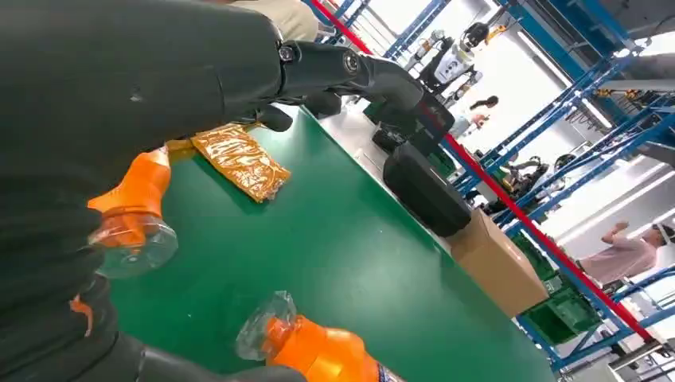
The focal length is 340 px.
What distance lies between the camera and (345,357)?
0.29 metres

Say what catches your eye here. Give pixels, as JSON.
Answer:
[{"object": "cap", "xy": [131, 239]}]

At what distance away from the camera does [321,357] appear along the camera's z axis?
0.918 feet
